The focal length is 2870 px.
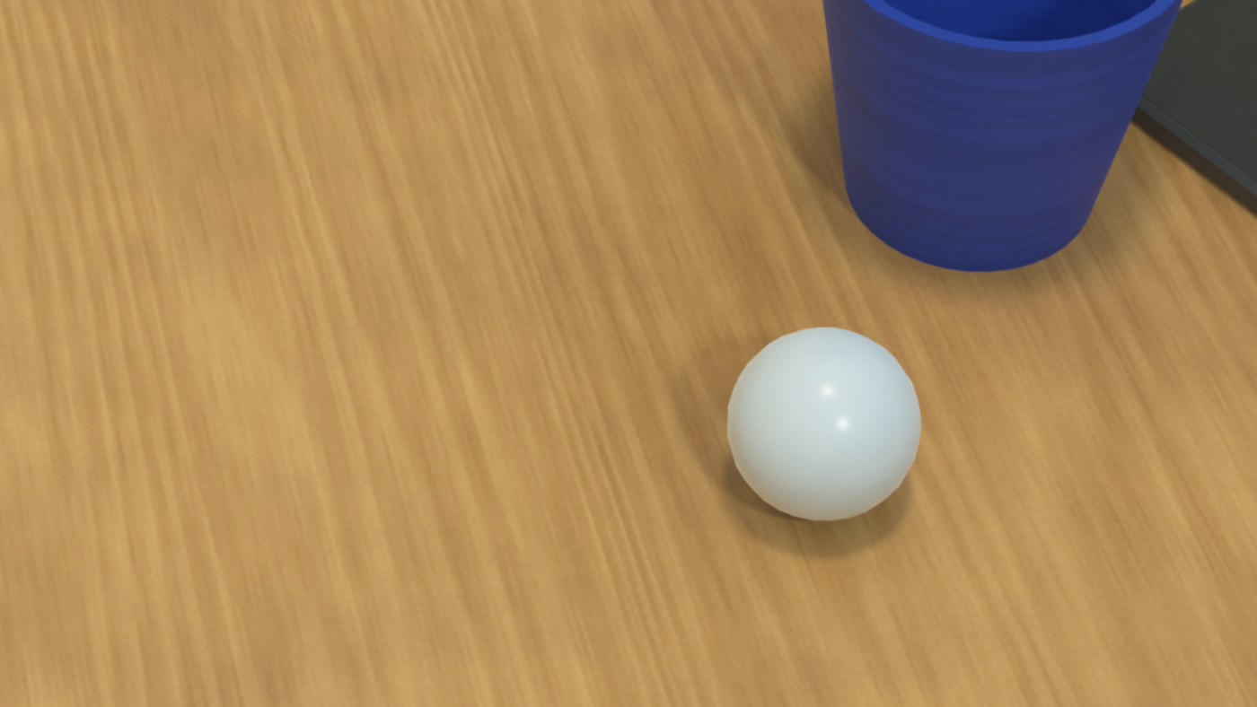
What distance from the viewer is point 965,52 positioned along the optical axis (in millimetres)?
587

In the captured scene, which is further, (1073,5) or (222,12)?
(222,12)

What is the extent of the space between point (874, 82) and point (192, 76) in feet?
0.575

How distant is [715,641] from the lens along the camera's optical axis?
0.578 metres

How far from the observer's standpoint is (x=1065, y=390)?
2.053ft

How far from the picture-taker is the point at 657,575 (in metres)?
0.589

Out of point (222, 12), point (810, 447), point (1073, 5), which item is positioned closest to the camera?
point (810, 447)

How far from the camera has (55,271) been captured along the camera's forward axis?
2.116 ft

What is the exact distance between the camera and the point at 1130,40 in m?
0.592

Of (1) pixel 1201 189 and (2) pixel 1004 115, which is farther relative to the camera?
(1) pixel 1201 189

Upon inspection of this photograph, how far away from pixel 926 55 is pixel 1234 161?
10.7 centimetres

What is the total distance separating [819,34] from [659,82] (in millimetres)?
43

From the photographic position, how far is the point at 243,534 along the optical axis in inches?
23.43

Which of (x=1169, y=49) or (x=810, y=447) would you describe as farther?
(x=1169, y=49)

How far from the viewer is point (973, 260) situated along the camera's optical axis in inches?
25.42

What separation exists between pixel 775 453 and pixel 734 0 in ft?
0.568

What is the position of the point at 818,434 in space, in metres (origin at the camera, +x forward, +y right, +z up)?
(0.572, 0.038, -0.016)

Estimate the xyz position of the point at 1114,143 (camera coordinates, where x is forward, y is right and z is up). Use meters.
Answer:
(0.631, 0.107, 0.046)

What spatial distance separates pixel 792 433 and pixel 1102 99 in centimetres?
10.2

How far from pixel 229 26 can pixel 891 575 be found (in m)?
0.226

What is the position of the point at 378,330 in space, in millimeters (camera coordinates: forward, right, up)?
(634, -55, 5)

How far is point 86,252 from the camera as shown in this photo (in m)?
0.649

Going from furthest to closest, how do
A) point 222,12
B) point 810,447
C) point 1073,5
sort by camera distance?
point 222,12 → point 1073,5 → point 810,447
